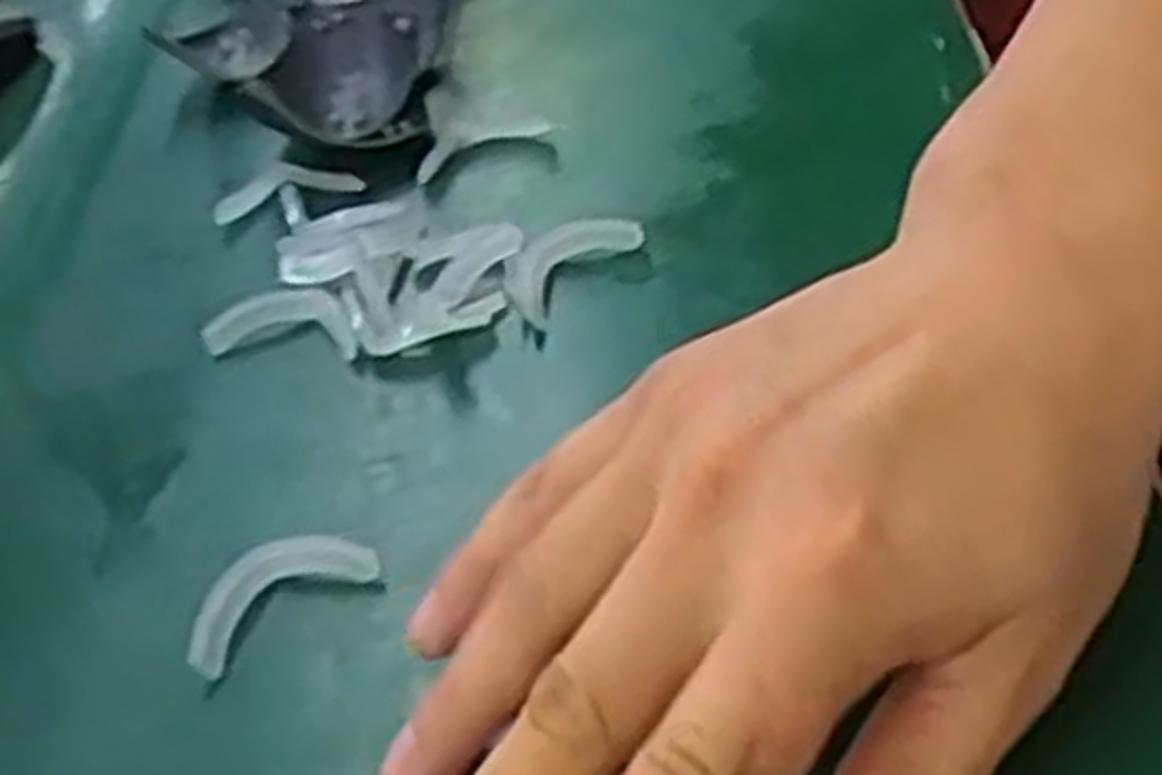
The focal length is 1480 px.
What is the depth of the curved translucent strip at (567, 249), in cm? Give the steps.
Endpoints: (521, 320), (638, 222)
Real size ≈ 4.4 cm
Size in the image = √((638 - 521)² + (320 - 222)²) = 153 px
Distance from the camera = focal length × real size / size in the image = 1480 × 4.4 / 153 = 42.6 cm
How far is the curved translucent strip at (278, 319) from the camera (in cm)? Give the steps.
Endpoints: (200, 332), (357, 337)
Real size ≈ 4.5 cm
Size in the image = √((357 - 200)² + (337 - 332)²) = 157 px
Distance from the camera = focal length × real size / size in the image = 1480 × 4.5 / 157 = 42.4 cm
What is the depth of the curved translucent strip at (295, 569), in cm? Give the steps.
Endpoints: (186, 662), (373, 549)
Real size ≈ 5.1 cm
Size in the image = √((373 - 186)² + (662 - 549)²) = 218 px
Distance from the camera = focal length × real size / size in the image = 1480 × 5.1 / 218 = 34.6 cm
